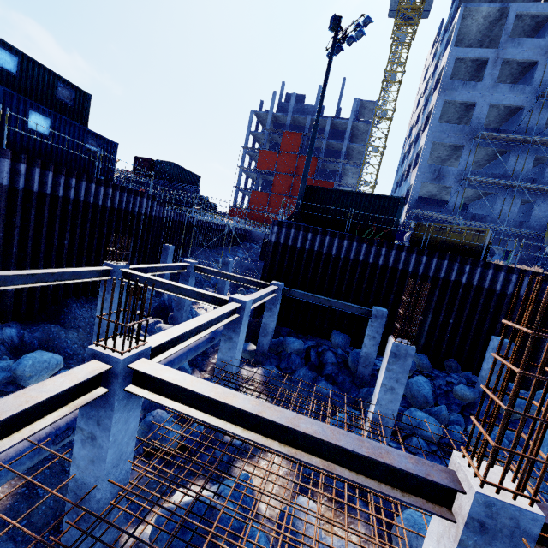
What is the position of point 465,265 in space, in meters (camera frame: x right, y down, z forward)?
(9.51, -0.45, 13.61)

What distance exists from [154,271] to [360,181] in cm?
3544

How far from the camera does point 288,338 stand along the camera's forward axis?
559 inches

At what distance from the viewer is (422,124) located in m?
32.4

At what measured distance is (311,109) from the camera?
57219mm

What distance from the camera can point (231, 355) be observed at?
8875 mm

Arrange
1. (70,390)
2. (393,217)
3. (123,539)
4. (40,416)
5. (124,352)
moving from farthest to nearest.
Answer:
(393,217), (123,539), (124,352), (70,390), (40,416)

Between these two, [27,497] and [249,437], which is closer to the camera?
[249,437]

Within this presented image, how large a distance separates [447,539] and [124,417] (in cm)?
441

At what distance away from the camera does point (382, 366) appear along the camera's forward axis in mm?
8133

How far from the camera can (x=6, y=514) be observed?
541cm

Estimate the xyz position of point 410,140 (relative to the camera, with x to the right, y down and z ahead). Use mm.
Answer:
(19159, -18678, 38438)

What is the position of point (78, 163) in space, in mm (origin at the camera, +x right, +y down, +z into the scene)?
(-10577, -5948, 14812)

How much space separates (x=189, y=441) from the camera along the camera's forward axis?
9.14 metres

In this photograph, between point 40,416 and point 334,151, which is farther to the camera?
point 334,151

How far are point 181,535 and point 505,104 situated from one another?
124 feet

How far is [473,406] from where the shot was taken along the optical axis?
11.5m

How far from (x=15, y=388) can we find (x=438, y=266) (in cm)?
1751

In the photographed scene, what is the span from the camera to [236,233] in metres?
41.7

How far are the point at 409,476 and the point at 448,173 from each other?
103 feet

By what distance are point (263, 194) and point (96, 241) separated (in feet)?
143

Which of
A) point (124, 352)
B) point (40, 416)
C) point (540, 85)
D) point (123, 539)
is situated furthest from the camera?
point (540, 85)

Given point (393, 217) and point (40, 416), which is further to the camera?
point (393, 217)
